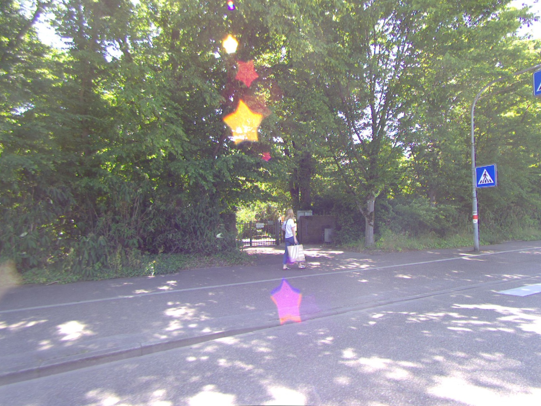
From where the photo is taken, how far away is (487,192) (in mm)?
17179

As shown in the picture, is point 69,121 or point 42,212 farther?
point 69,121

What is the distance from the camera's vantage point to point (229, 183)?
1071 cm

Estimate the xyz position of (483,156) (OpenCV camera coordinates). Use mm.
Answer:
(11252, -2341, 17352)

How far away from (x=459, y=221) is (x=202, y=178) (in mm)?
13221

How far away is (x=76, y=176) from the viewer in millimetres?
9200

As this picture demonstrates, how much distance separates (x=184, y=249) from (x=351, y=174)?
753 centimetres

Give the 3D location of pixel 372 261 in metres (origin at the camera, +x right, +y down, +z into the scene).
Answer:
(3.05, 1.67, 9.87)

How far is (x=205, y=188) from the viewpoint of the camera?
10.4 meters

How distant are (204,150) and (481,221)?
1469cm

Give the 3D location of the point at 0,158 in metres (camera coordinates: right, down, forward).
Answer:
(-5.64, -0.90, 7.11)

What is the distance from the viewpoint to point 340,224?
48.5 feet

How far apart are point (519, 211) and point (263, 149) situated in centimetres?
1701

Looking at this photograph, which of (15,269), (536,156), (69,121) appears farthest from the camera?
(536,156)

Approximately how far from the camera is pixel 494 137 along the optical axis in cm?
1725

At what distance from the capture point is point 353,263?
31.4 feet

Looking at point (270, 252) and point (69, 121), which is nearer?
point (69, 121)

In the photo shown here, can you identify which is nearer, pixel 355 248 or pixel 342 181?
pixel 355 248

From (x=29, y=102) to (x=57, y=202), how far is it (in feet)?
9.07

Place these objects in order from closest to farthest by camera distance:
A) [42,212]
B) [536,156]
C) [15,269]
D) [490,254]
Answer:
1. [15,269]
2. [42,212]
3. [490,254]
4. [536,156]

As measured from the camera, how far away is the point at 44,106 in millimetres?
9510

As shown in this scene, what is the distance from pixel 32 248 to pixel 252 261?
5.49 metres

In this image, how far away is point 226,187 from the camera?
11.1 m
